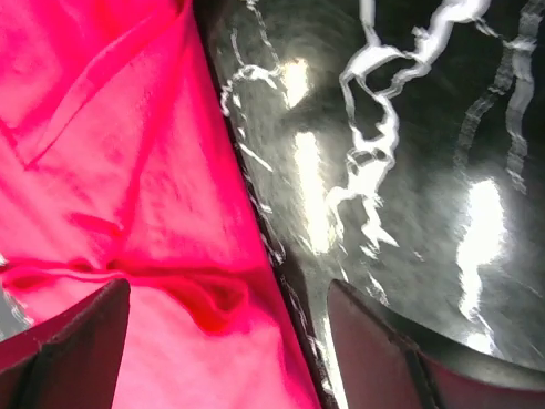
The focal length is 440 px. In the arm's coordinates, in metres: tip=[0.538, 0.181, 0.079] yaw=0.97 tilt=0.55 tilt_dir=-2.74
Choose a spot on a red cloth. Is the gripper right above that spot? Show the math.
Red cloth: pixel (49, 78)
Going straight down, the gripper lands at: (293, 204)
Offset right in the image ≈ -0.129 m
Offset up in the image ≈ 0.044 m
Image right, in the arm's axes = (cos(yaw), sin(yaw)) = (cos(0.97), sin(0.97)) = (0.565, 0.825)
Image up, in the arm's axes = (-sin(yaw), cos(yaw)) = (-0.825, 0.565)
Move = offset right · image right + offset up · image up = -0.129 · (0.565, 0.825) + 0.044 · (-0.825, 0.565) = (-0.109, -0.082) m
Target = tip + move = (0.538, 0.181) + (-0.109, -0.082) = (0.429, 0.099) m
Length of the move = √((-0.109)² + (-0.082)²) = 0.136 m
Lined up (within 0.02 m)? 0.136 ≥ 0.02, so no
